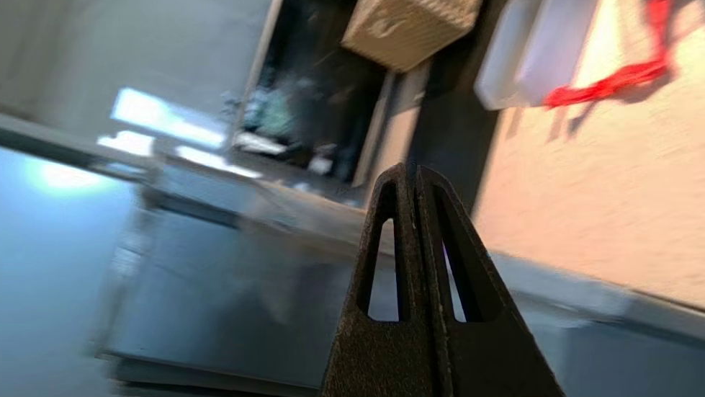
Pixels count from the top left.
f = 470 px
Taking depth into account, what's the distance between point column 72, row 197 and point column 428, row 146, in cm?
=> approx. 53.4cm
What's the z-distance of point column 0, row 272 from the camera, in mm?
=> approx. 605mm
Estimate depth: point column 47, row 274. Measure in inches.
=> approx. 24.4in
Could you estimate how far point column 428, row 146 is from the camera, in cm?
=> approx. 78.6cm
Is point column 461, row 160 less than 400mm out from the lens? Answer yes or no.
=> no
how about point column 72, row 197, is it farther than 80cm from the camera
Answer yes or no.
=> no
